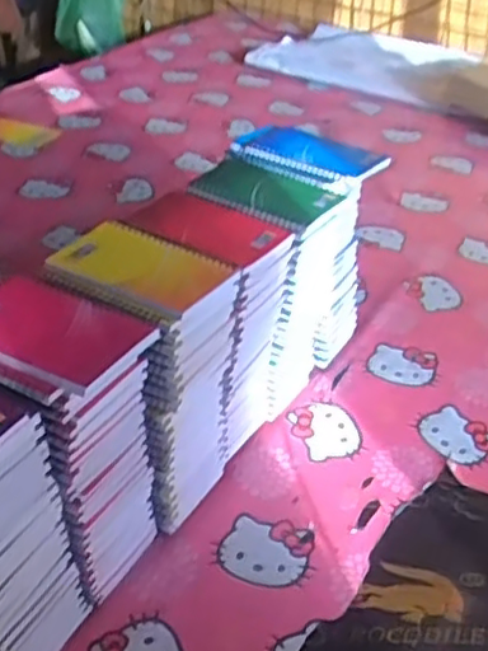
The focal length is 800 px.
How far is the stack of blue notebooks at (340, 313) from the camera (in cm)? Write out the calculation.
Endpoints: (238, 136), (328, 365)
True size: about 28.1 cm
Apparent size = sqrt((328 - 238)^2 + (365 - 136)^2) = 246 px
Distance from the camera = focal length * true size / apparent size = 800 * 28.1 / 246 = 91.4 cm
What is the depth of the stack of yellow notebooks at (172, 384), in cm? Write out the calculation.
Endpoints: (102, 222), (218, 479)
True size: about 24.3 cm
Apparent size = sqrt((218 - 102)^2 + (479 - 222)^2) = 282 px
Distance from the camera = focal length * true size / apparent size = 800 * 24.3 / 282 = 68.9 cm
